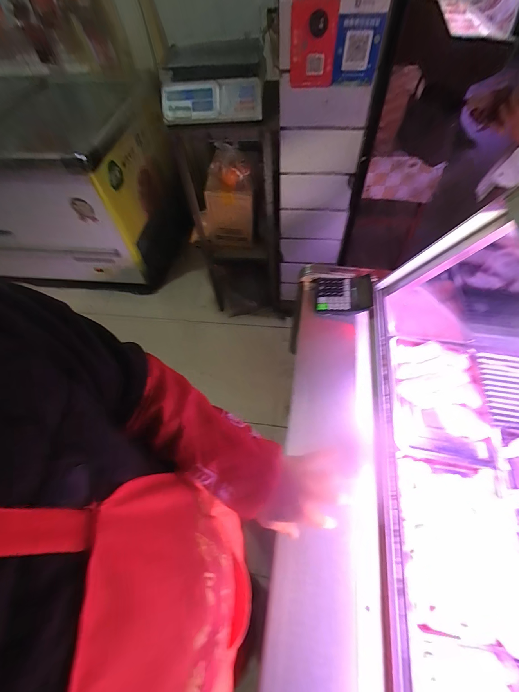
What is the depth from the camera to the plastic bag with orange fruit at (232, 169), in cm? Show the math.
Opposite edges: (229, 142), (229, 191)
Actual size across the view: about 20.2 cm
Apparent size = 191 - 142 = 49 px
Focal length: about 290 px
Distance from the camera = focal length * actual size / apparent size = 290 * 20.2 / 49 = 119.6 cm
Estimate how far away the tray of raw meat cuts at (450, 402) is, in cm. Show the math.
Opposite edges: (441, 344), (441, 457)
Actual size across the view: about 35.4 cm
Apparent size = 457 - 344 = 113 px
Distance from the camera = focal length * actual size / apparent size = 290 * 35.4 / 113 = 90.8 cm
